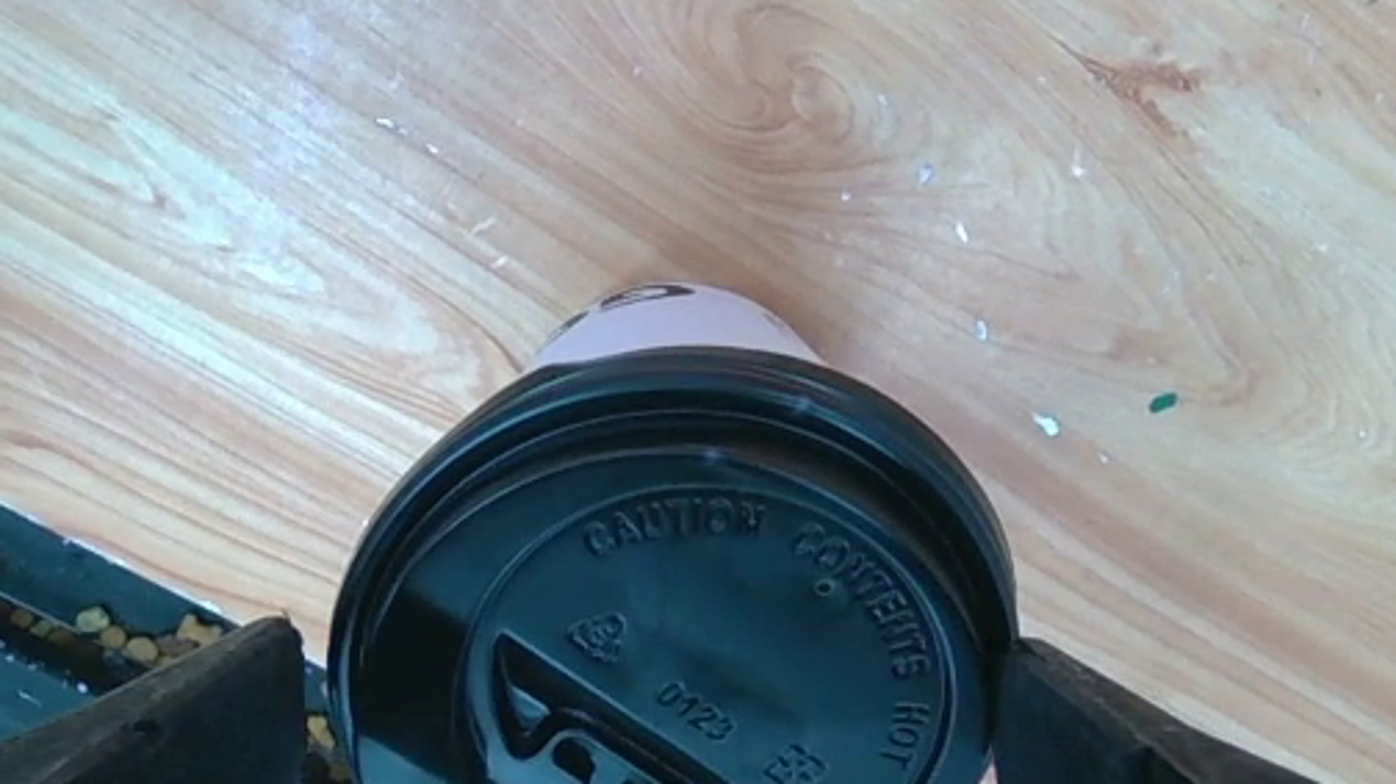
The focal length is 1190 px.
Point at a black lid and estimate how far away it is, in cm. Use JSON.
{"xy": [674, 610], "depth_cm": 13.3}
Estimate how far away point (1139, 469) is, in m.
0.262
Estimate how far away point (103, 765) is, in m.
0.098
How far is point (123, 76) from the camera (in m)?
0.227
